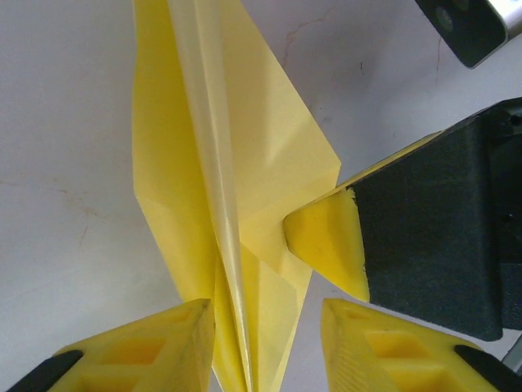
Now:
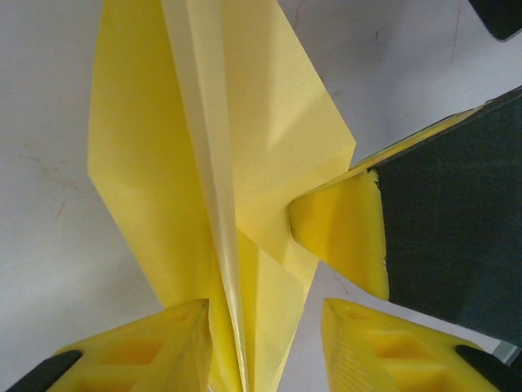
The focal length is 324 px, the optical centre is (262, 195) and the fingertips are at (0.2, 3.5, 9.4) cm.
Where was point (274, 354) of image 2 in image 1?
[274, 356]
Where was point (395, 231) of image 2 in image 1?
[371, 240]
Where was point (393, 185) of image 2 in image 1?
[368, 200]
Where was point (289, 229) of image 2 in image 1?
[284, 241]
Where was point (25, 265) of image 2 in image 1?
[55, 282]
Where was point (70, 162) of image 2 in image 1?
[91, 192]
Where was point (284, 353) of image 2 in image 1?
[282, 355]
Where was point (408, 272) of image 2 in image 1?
[385, 276]
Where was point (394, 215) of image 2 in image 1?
[370, 227]
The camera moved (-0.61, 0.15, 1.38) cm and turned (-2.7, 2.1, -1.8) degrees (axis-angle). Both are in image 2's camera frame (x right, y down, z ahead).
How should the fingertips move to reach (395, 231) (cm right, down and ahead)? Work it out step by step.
Same point in image 1: (371, 240)
Lens distortion: small
With the camera's turn undone = (371, 240) rotated by (2.7, -2.1, 1.8) degrees = (356, 227)
Parallax in x = 356 - 395 = -39 px
Pixels from centre = 356 - 262 = 94 px
Depth = (focal length * move right - pixels from centre * move ahead) / parallax = (324 * (-0.61) - 94 * 1.38) / (-39) = (-197.64 - 129.72) / (-39) = -327.36 / (-39) = 8.4 cm
Right of the camera = (x - centre x) * depth / focal length = (395 - 262) * 8.4 / 324 = 3.4 cm
Down from the camera = (y - centre y) * depth / focal length = (231 - 195) * 8.4 / 324 = 0.9 cm
From the fingertips = (right, down, depth) - fingertips = (3.4, 0.9, 8.4) - (0.2, 3.5, 9.4) = (3.2, -2.6, -1.0) cm
If I closed now, would that point be between the fingertips? no
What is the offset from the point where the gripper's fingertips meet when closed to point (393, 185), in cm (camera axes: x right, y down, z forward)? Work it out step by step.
Same point in image 1: (368, 200)
Lens distortion: small
With the camera's turn undone = (368, 200) rotated by (2.7, -2.1, 1.8) degrees = (355, 188)
Parallax in x = 355 - 393 = -38 px
Pixels from centre = 355 - 262 = 93 px
Depth = (focal length * move right - pixels from centre * move ahead) / parallax = (324 * (-0.61) - 93 * 1.38) / (-38) = (-197.64 - 128.34) / (-38) = -325.98 / (-38) = 8.6 cm
Right of the camera = (x - centre x) * depth / focal length = (393 - 262) * 8.6 / 324 = 3.5 cm
Down from the camera = (y - centre y) * depth / focal length = (185 - 195) * 8.6 / 324 = -0.3 cm
From the fingertips = (right, down, depth) - fingertips = (3.5, -0.3, 8.6) - (0.2, 3.5, 9.4) = (3.3, -3.8, -0.8) cm
If I closed now, would that point be between the fingertips? no
